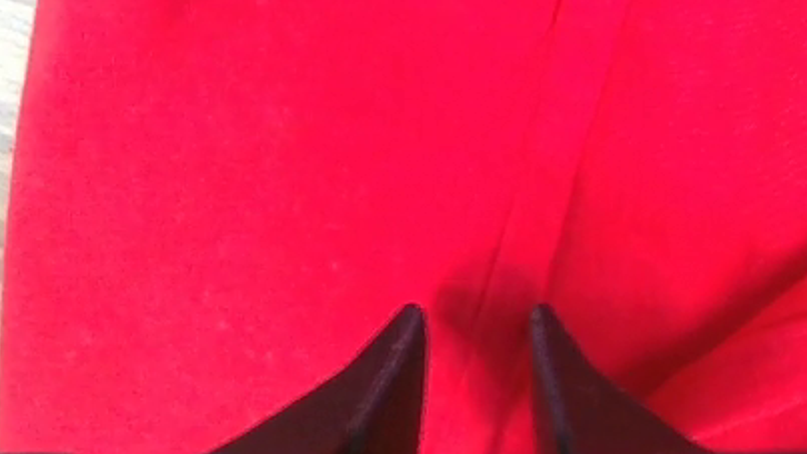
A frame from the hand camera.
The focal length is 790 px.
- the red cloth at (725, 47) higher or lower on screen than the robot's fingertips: higher
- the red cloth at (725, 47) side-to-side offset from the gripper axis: right: 4.3 cm
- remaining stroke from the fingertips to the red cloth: 2.5 cm
